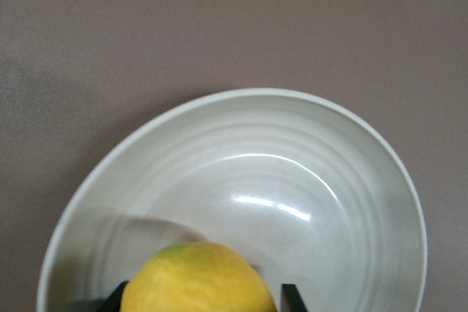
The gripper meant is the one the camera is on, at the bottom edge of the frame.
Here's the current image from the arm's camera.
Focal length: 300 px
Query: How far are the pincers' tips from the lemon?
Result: The fingertips are 2.5 inches from the lemon.
